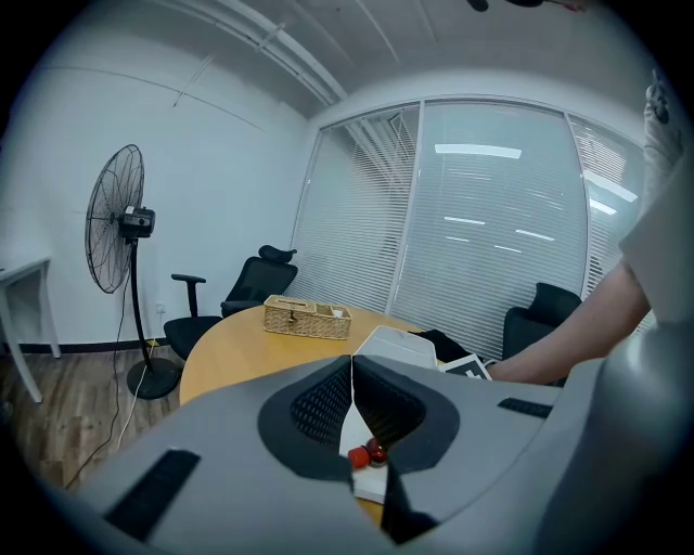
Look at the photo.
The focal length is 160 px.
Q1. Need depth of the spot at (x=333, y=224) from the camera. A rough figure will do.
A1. roughly 1.24 metres

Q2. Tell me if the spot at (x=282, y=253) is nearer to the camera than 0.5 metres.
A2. no

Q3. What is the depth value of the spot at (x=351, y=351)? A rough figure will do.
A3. roughly 0.50 metres

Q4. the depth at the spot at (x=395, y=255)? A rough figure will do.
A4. roughly 0.97 metres

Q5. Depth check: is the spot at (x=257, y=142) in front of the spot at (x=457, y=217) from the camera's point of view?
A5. no

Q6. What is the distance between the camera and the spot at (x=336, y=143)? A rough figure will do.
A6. roughly 1.27 metres

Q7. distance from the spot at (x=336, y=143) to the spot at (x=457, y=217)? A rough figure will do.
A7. roughly 1.26 metres

